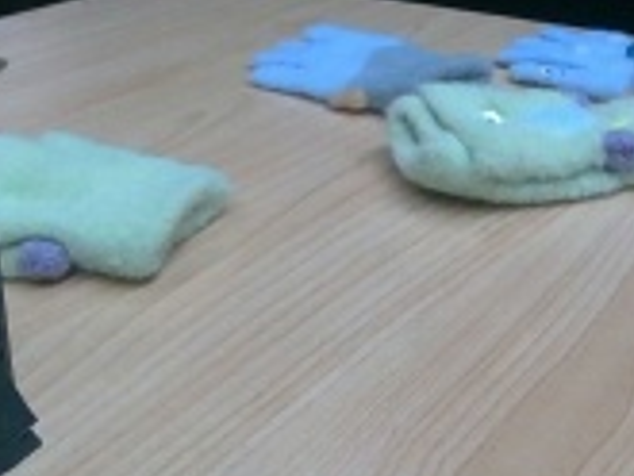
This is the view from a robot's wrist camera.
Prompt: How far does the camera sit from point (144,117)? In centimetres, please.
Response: I'd say 38.8 cm.

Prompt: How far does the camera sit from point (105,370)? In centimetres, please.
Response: I'd say 22.2 cm.

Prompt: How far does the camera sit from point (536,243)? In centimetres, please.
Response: I'd say 27.2 cm.

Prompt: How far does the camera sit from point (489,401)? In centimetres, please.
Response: I'd say 20.5 cm.

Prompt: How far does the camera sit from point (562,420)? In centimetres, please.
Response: I'd say 19.7 cm.

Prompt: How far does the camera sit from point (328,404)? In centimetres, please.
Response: I'd say 20.6 cm.

